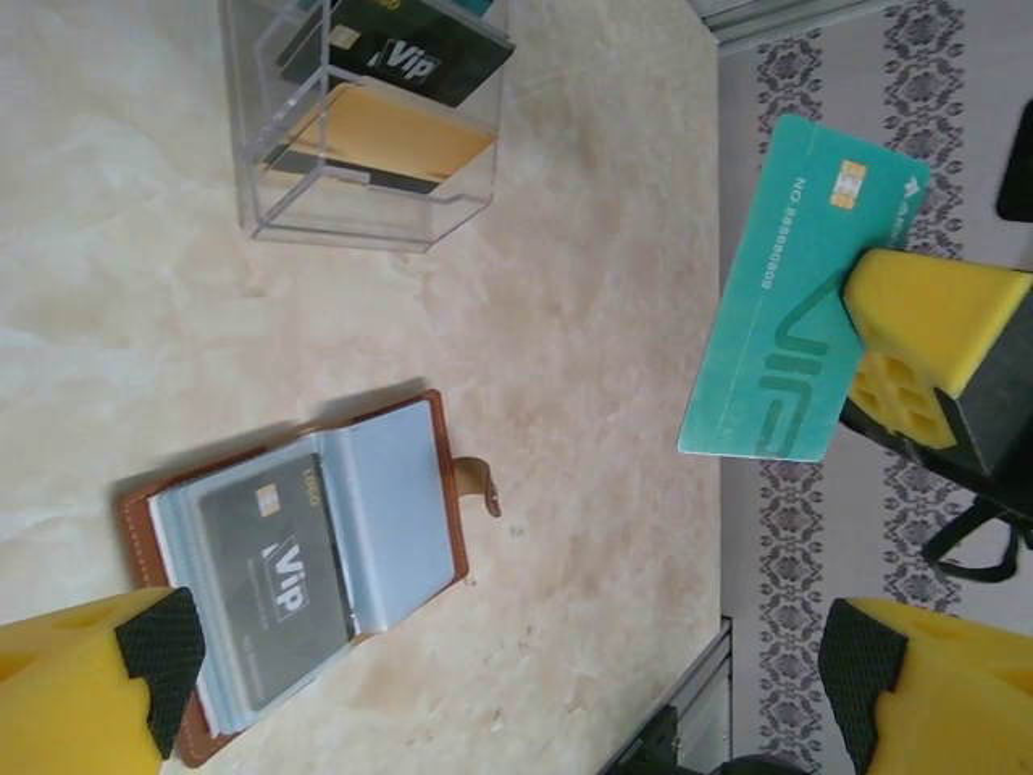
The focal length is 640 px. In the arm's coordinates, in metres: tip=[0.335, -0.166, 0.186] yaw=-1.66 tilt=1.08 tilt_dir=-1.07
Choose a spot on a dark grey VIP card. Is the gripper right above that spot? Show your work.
Dark grey VIP card: at (275, 557)
Spot straight below the gripper: (30, 523)
Error right in the image: about 0.077 m
Error up in the image: about -0.021 m
Image right, in the arm's axes = (cos(yaw), sin(yaw)) = (cos(-1.66), sin(-1.66)) = (-0.089, -0.996)
Image up, in the arm's axes = (-sin(yaw), cos(yaw)) = (0.996, -0.089)
Move = error right * image right + error up * image up = 0.077 * (-0.089, -0.996) + (-0.021) * (0.996, -0.089) = (-0.028, -0.075) m
New position = tip + move = (0.335, -0.166) + (-0.028, -0.075) = (0.307, -0.241) m
Distance to move = sqrt((-0.028)^2 + (-0.075)^2) = 0.080 m
Lined up (within 0.02 m)? 0.080 >= 0.02, so no
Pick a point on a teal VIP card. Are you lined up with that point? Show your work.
Teal VIP card: at (802, 291)
Spot straight below the gripper: (30, 523)
Error right in the image: about 0.098 m
Error up in the image: about 0.065 m
Image right, in the arm's axes = (cos(yaw), sin(yaw)) = (cos(-1.66), sin(-1.66)) = (-0.089, -0.996)
Image up, in the arm's axes = (-sin(yaw), cos(yaw)) = (0.996, -0.089)
Move = error right * image right + error up * image up = 0.098 * (-0.089, -0.996) + 0.065 * (0.996, -0.089) = (0.056, -0.103) m
New position = tip + move = (0.335, -0.166) + (0.056, -0.103) = (0.391, -0.269) m
Distance to move = sqrt(0.056^2 + (-0.103)^2) = 0.117 m
Lined up (within 0.02 m)? 0.117 >= 0.02, so no
